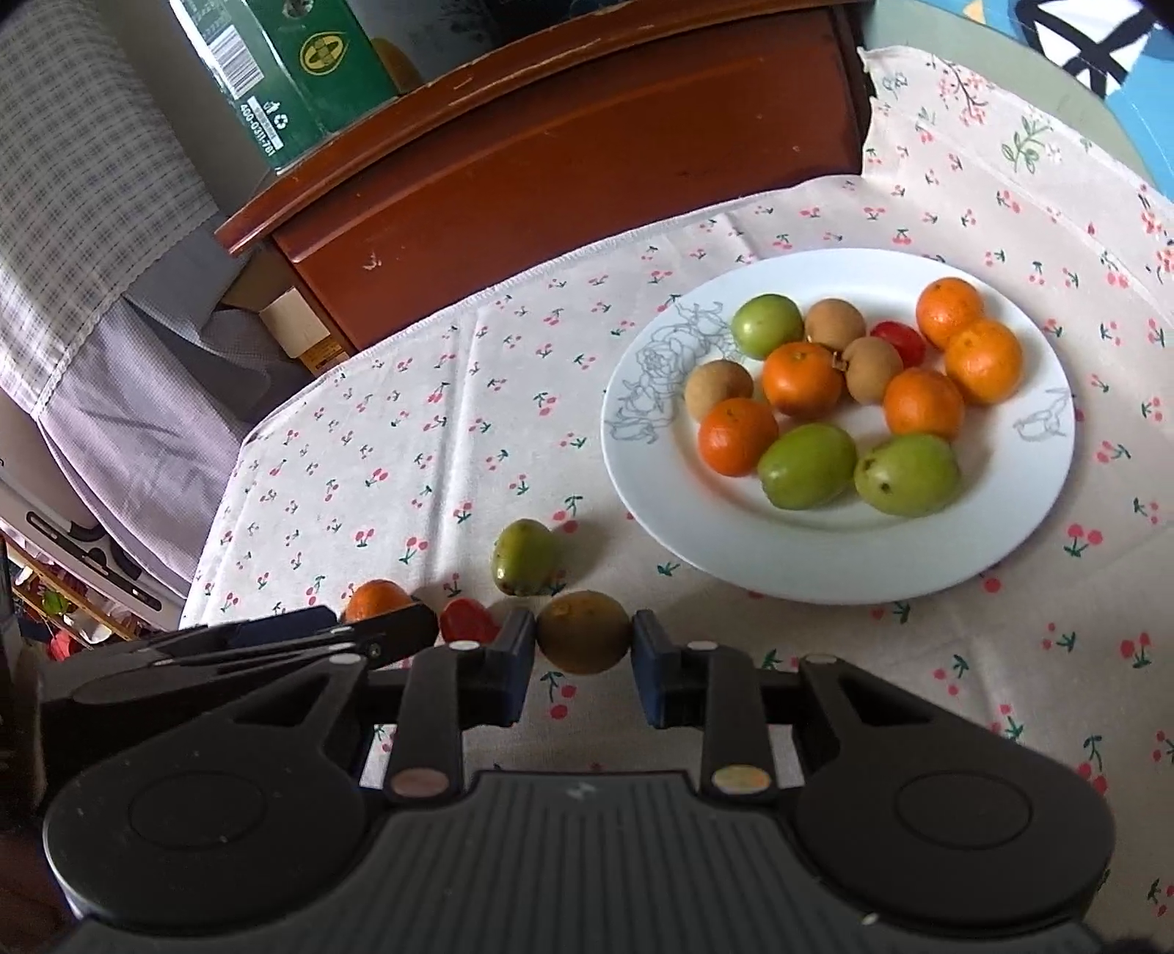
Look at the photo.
To place the brownish-green fruit at (582, 630) at the green carton at (293, 66), the robot would have to move it horizontally to the left in the image.
The green fruit at (523, 555), as compared with the green carton at (293, 66), is found further to the right in the image.
For the white plate at (734, 543) to get to the green fruit at (523, 555), it must be dragged across the image to the left.
The vertical direction in the picture that takes the green carton at (293, 66) to the brownish-green fruit at (582, 630) is down.
